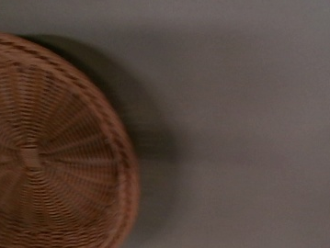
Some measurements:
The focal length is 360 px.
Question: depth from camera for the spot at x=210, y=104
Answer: 15.4 inches

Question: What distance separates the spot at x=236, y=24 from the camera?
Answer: 14.1 inches

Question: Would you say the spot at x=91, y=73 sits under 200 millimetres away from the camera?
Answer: Nope

